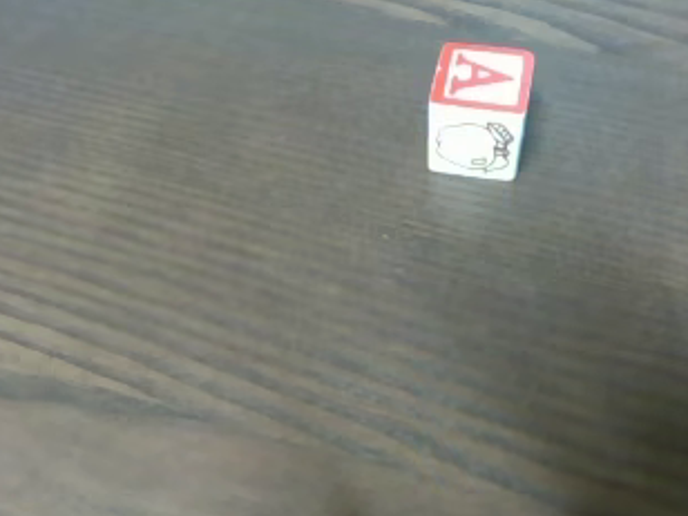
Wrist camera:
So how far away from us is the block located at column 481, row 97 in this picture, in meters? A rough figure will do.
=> Around 0.22 meters.
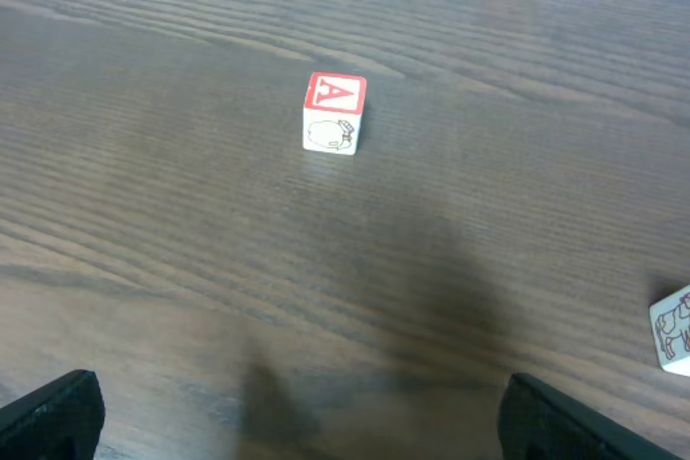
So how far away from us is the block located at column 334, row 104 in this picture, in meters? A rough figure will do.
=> Around 0.22 meters.
